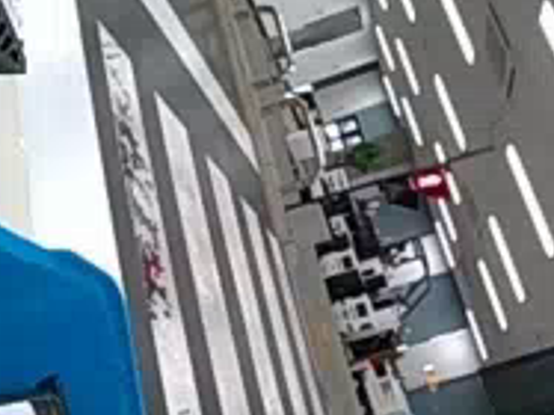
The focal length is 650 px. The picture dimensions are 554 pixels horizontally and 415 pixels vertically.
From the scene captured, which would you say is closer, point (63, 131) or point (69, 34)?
point (63, 131)

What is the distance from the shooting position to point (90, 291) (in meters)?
0.442

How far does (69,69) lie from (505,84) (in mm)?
5874

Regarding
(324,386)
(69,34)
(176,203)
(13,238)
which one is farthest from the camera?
(324,386)

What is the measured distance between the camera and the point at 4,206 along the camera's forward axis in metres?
0.496

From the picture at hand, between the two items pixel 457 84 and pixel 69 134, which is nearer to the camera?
pixel 69 134

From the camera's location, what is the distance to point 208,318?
354.5 centimetres

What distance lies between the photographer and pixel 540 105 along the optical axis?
5.398 meters

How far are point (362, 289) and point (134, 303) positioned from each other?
6.905 metres

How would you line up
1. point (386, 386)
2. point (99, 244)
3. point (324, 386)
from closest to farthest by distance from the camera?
point (99, 244) < point (324, 386) < point (386, 386)

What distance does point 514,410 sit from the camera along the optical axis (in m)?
1.540

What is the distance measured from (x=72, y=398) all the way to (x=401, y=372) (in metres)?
9.336

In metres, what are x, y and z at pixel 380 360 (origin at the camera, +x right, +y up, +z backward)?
(1.475, -2.195, -9.130)

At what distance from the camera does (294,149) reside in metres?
7.789

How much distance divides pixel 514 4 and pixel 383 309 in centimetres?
504.6

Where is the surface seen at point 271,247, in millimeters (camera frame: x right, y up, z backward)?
(-64, -404, -6342)

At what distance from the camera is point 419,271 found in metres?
9.255

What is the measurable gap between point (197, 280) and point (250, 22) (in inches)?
196.70

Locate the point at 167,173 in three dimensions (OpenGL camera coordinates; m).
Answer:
(-0.628, 0.189, -3.680)

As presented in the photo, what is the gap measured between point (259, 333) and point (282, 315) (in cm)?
114.1

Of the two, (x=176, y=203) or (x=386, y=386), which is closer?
(x=176, y=203)

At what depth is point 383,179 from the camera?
762.6 centimetres

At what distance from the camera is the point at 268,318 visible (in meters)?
5.003
